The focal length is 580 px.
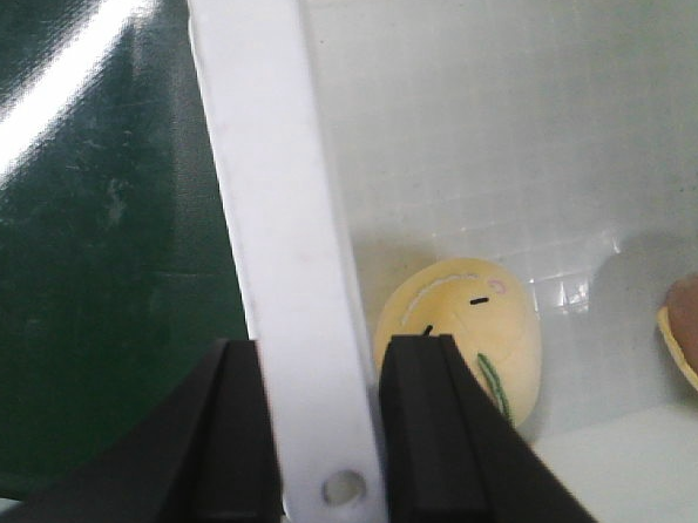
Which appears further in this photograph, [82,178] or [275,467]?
[82,178]

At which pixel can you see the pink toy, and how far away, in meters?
(695, 344), 0.317 meters

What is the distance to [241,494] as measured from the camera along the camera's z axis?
0.240ft

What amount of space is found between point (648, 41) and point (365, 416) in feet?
1.119

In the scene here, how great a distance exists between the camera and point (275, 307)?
79mm

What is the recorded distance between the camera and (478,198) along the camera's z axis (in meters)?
0.325

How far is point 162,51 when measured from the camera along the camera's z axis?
29.2 centimetres

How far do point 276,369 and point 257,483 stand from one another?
14 millimetres

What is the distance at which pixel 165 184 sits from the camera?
0.980ft

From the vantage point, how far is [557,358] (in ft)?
1.121

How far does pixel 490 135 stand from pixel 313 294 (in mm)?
270

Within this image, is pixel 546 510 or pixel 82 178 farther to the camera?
pixel 82 178

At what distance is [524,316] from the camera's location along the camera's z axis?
0.272 metres

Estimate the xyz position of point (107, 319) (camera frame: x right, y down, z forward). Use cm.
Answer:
(-12.5, 3.0, 29.9)

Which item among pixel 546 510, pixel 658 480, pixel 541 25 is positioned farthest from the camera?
pixel 541 25

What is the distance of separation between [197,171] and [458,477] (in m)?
0.258

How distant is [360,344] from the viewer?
82 millimetres

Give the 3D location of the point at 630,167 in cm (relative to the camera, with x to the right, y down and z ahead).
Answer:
(16.3, -5.5, 34.1)

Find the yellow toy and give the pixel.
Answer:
[476,326]
